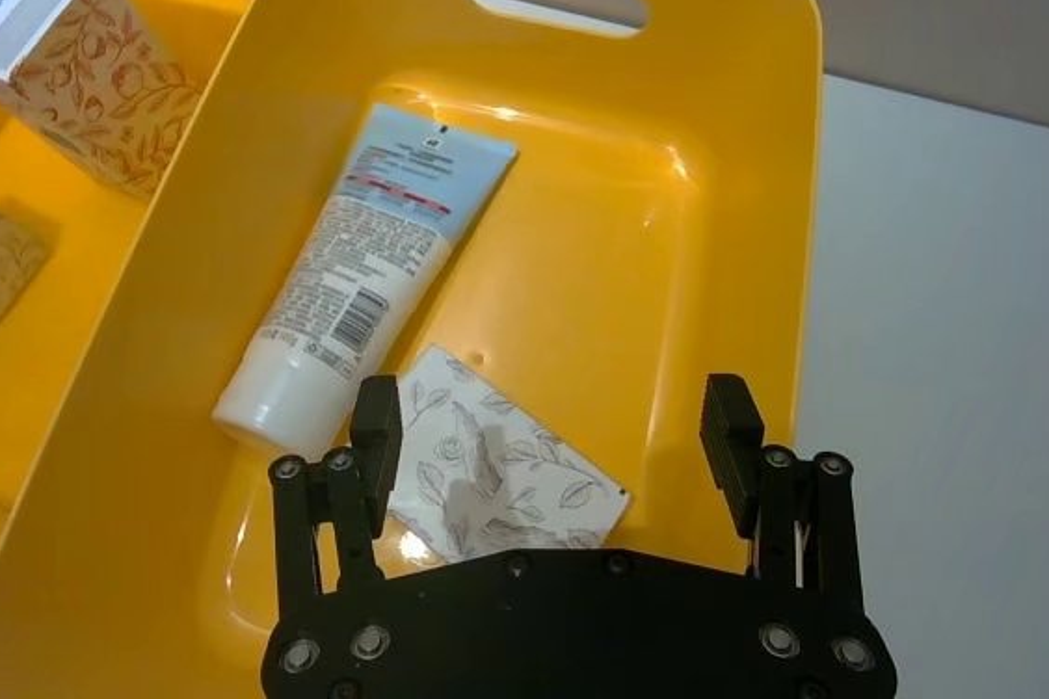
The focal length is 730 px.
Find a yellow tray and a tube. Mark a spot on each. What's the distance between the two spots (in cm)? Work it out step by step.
Yellow tray: at (631, 263), depth ≈ 34.7 cm
Tube: at (417, 179), depth ≈ 34.0 cm
Difference in the image plane ≈ 10.8 cm
Depth difference = 34.7 - 34.0 = 0.7 cm
Total distance = √(difference in the image plane² + depth difference²) = √(10.8² + 0.7²) = 10.8 cm
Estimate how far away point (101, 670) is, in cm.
21.9
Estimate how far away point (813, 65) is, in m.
0.255
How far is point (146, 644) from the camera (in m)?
0.244
